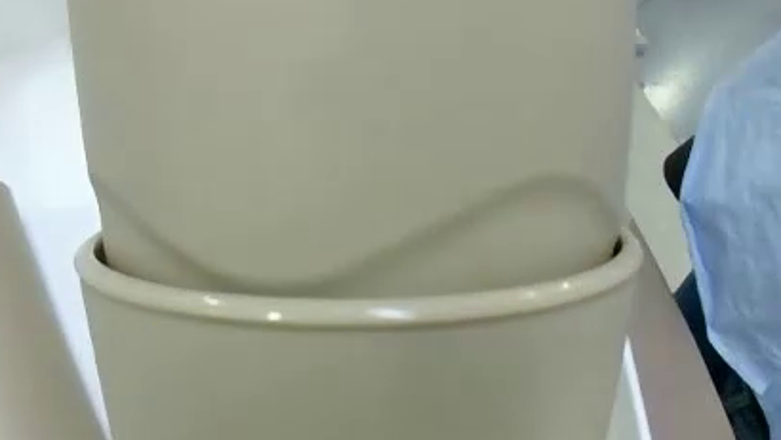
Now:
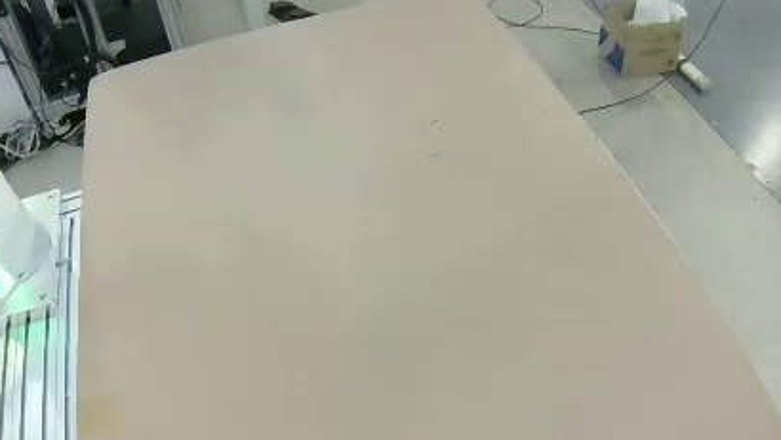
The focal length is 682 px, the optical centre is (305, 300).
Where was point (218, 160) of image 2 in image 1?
hidden
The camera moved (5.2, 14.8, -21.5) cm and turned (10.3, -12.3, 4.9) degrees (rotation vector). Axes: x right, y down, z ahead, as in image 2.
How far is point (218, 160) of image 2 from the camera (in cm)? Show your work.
Same point in image 1: hidden, so can't triangulate
Depth ~ 78.7 cm
